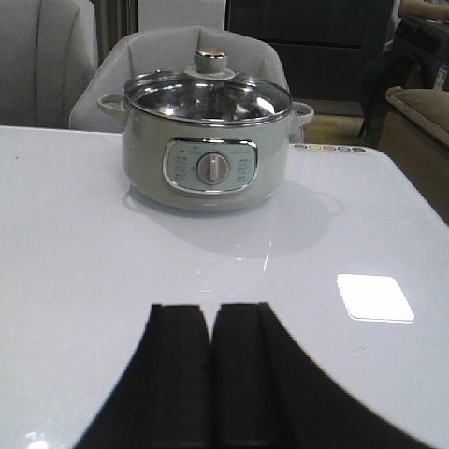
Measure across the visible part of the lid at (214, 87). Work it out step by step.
Actual size ≈ 22.4 cm
Edges: (136, 77), (290, 97)
Size in the image = √((290 - 136)² + (97 - 77)²) = 155 px
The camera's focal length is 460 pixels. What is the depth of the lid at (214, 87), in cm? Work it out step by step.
Distance from the camera = focal length · actual size / size in the image = 460 · 22.4 / 155 = 66.5 cm
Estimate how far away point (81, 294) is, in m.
0.485
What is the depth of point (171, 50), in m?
0.991
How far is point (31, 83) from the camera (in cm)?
146.6
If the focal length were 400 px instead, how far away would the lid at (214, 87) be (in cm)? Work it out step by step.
Distance from the camera = focal length · actual size / size in the image = 400 · 22.4 / 155 = 57.8 cm
